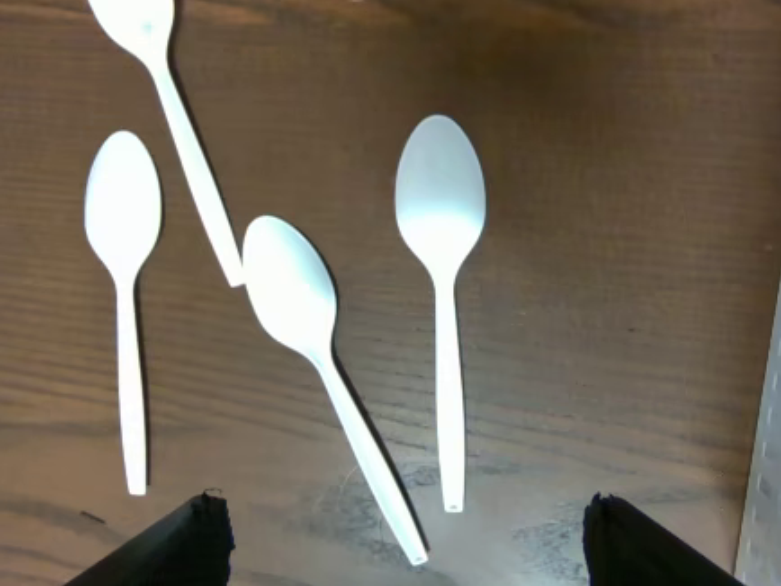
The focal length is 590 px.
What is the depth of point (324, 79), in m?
0.247
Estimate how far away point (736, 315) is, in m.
0.234
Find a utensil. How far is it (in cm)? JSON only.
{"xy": [438, 175], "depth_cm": 24.3}
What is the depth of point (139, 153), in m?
0.261
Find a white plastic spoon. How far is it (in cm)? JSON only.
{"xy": [121, 195], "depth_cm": 26.3}
